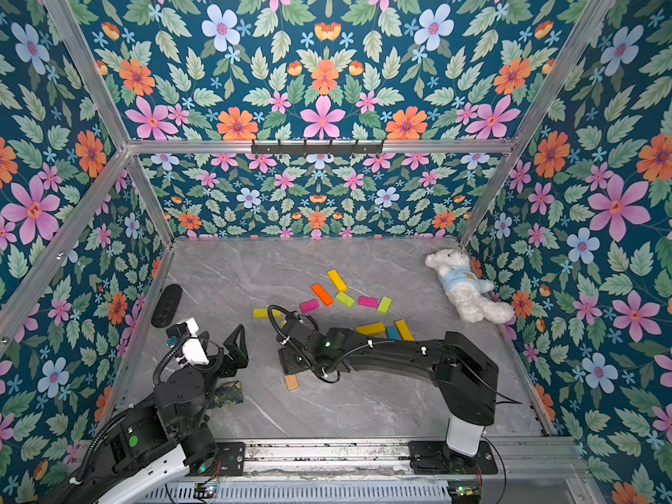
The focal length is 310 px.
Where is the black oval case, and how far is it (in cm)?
(168, 303), 100.8 cm
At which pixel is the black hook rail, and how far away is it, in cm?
(356, 148), 93.3 cm
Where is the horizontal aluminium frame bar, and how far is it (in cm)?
(131, 146), 94.7 cm
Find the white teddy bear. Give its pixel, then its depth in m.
(457, 274), 0.992 m
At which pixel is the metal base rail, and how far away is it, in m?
(545, 458), 0.763 m
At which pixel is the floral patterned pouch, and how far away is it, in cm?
(234, 393), 83.4 cm
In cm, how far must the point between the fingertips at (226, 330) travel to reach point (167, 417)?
22.5
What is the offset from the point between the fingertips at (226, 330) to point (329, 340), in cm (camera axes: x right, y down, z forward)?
22.1, 0.9, -5.6
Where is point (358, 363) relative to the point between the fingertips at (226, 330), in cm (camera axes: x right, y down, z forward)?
26.7, 3.6, -11.8
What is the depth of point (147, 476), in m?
0.593
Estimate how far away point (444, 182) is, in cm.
106.8
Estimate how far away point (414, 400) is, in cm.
84.7
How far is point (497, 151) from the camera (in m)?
0.957
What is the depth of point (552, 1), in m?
0.697
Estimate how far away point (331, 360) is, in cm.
59.2
